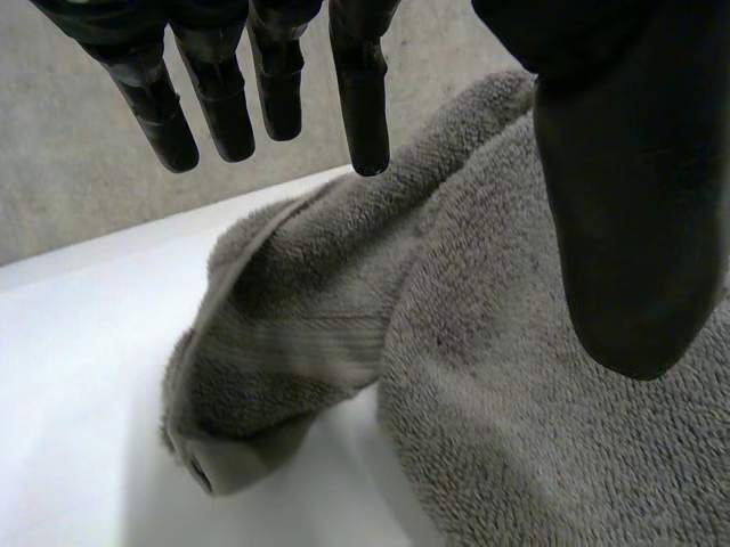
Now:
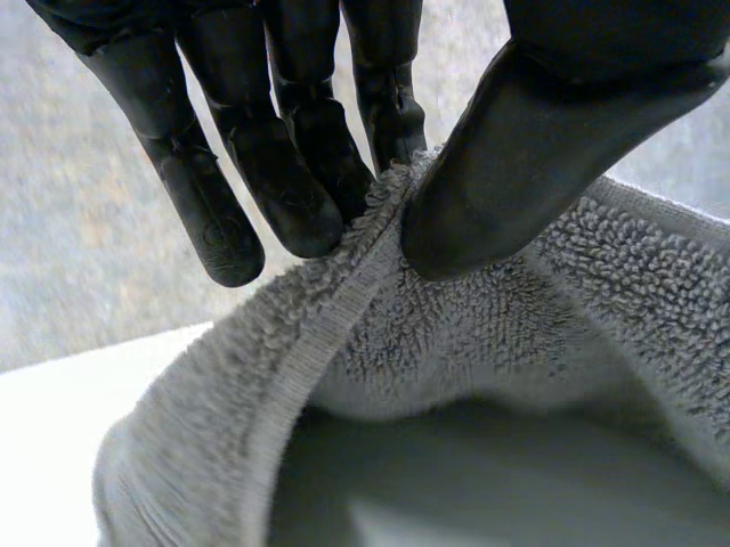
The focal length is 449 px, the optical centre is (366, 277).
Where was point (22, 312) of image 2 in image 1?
[73, 192]
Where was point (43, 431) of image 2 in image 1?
[128, 278]
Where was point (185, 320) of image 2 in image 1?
[214, 196]
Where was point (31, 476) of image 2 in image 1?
[135, 303]
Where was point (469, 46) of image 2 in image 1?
out of view
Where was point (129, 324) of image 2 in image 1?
[166, 200]
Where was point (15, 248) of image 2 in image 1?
[57, 134]
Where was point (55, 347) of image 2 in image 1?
[106, 222]
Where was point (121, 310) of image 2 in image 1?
[157, 188]
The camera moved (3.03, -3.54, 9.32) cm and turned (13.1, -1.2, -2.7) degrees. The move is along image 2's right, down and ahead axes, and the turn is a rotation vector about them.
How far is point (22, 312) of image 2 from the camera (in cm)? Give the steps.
Same point in image 1: (73, 192)
Lens distortion: small
With the camera's turn undone = (73, 192) rotated by (-13.1, 1.2, 2.7) degrees = (94, 283)
Parallax in x = 94 - 22 = 72 px
Pixels from centre = 94 - 366 = -272 px
Depth = (focal length × move right - pixels from centre × move ahead) / parallax = (449 × 3.03 - (-272) × 9.32) / 72 = (1360.47 - (-2535.04)) / 72 = 3895.51 / 72 = 54.1 cm
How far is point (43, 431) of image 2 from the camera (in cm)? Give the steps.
Same point in image 1: (128, 278)
Lens distortion: small
With the camera's turn undone = (128, 278) rotated by (-13.1, 1.2, 2.7) degrees = (132, 371)
Parallax in x = 132 - 43 = 89 px
Pixels from centre = 132 - 366 = -234 px
Depth = (focal length × move right - pixels from centre × move ahead) / parallax = (449 × 3.03 - (-234) × 9.32) / 89 = (1360.47 - (-2180.88)) / 89 = 3541.35 / 89 = 39.8 cm
